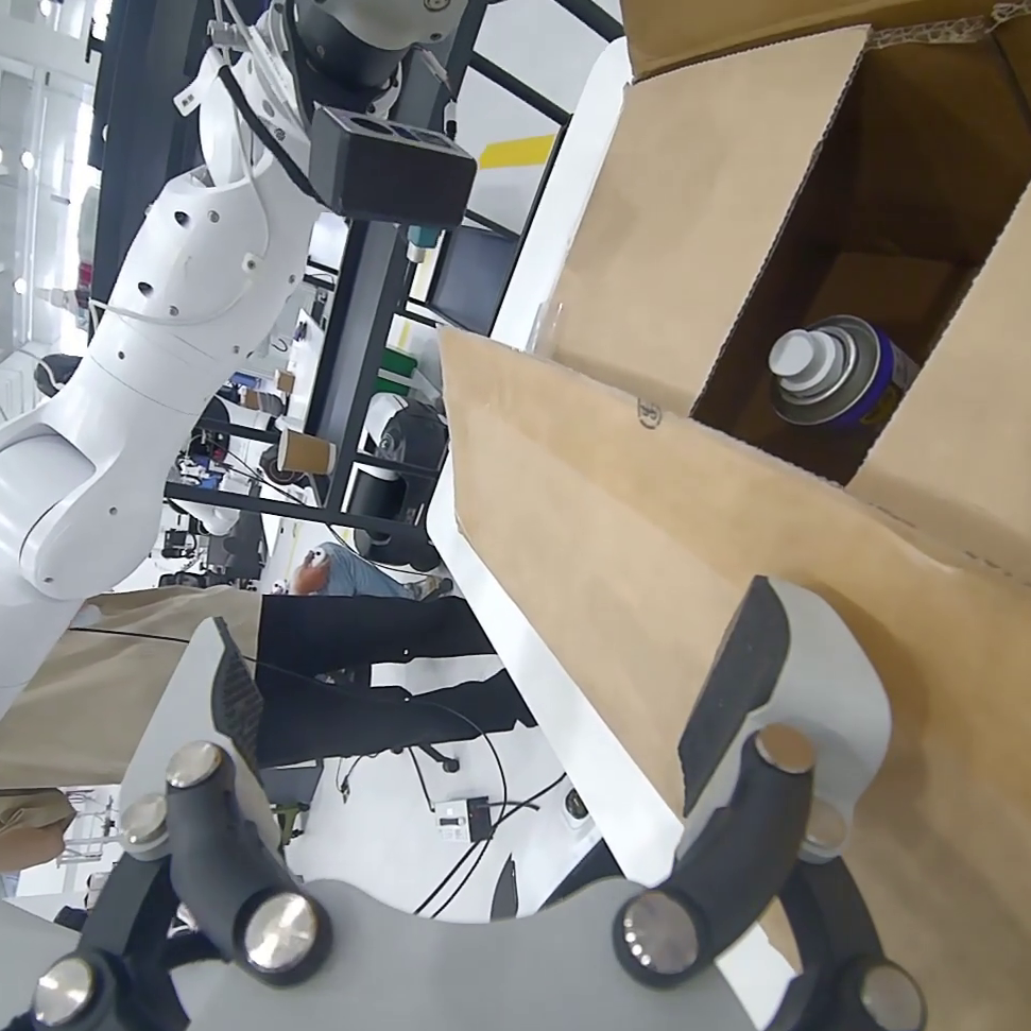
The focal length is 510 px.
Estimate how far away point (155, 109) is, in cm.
57.2
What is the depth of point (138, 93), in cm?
51.7
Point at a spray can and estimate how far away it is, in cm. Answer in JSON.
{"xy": [839, 372], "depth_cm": 17.2}
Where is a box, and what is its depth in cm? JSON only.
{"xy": [1004, 550], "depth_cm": 10.0}
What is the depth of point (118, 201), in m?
0.551
